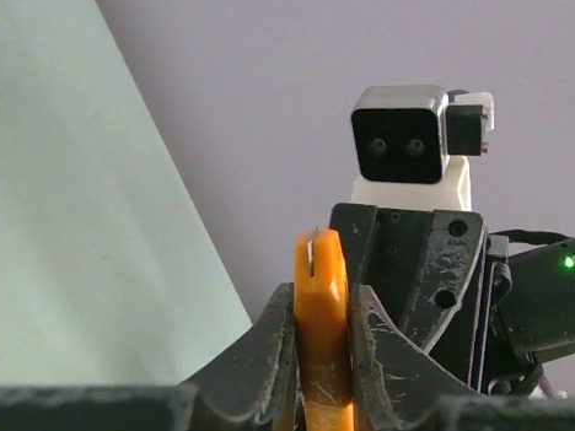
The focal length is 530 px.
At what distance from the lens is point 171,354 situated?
24.48 inches

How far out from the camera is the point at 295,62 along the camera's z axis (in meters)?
0.74

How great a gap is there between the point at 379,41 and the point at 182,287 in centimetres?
41.0

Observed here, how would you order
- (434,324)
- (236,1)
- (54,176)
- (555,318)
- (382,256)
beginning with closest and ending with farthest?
(434,324) < (382,256) < (555,318) < (54,176) < (236,1)

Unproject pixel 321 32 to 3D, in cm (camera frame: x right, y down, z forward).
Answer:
(4.7, -24.6, 71.9)

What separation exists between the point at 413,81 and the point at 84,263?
454 millimetres

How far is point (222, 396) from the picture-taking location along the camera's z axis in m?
0.08

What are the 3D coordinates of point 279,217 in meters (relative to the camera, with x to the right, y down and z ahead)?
(-0.010, 0.004, 0.791)

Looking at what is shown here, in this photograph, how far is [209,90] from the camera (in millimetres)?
791

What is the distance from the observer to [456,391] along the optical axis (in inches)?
2.97

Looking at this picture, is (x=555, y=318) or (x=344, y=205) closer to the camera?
(x=344, y=205)

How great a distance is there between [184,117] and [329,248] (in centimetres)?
73.4

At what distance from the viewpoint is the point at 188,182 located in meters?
0.80

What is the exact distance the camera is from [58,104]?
24.82 inches

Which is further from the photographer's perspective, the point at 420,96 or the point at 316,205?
the point at 316,205

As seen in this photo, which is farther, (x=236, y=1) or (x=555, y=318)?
(x=236, y=1)

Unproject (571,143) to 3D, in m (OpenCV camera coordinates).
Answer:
(0.355, -0.091, 0.630)

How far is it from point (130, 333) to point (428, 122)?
1.489ft

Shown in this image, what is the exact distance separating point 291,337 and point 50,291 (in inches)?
18.61

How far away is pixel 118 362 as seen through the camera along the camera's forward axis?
0.55 m

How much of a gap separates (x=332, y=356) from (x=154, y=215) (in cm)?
61.1

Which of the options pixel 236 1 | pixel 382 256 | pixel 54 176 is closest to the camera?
pixel 382 256

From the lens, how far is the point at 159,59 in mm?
810
